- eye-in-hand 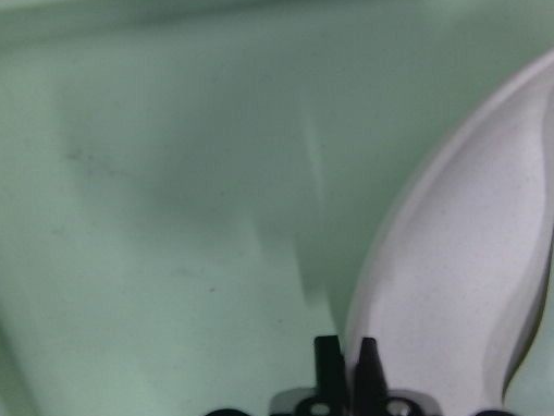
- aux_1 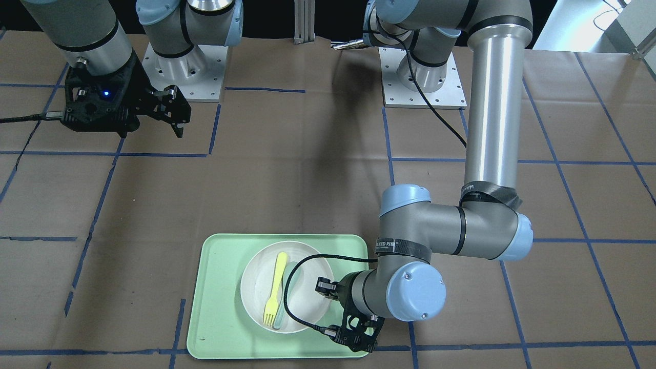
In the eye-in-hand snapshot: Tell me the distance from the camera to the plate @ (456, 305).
0.178 m.

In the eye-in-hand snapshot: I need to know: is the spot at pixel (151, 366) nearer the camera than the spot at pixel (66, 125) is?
Nope.

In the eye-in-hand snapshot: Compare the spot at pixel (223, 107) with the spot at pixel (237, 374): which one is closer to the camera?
The spot at pixel (223, 107).

